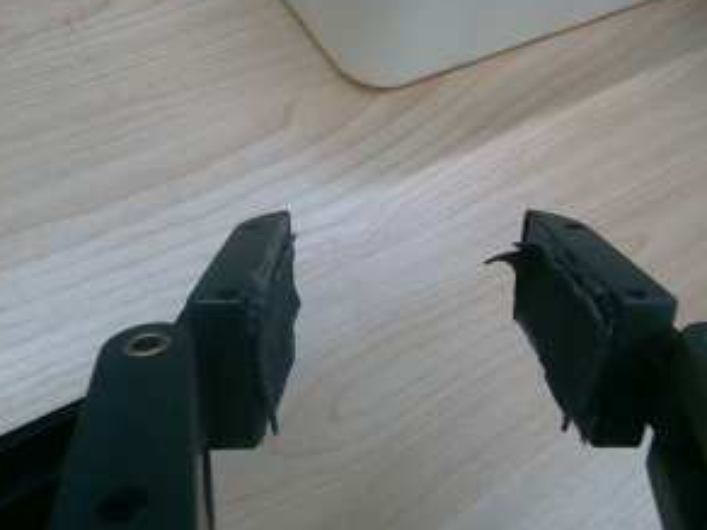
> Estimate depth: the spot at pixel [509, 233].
21.5 centimeters
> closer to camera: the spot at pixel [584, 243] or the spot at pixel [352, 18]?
the spot at pixel [584, 243]
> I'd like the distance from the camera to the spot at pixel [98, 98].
22.7 centimeters
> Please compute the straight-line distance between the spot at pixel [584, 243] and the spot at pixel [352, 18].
16.5 centimeters
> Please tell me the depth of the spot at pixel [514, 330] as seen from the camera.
19.4 centimeters
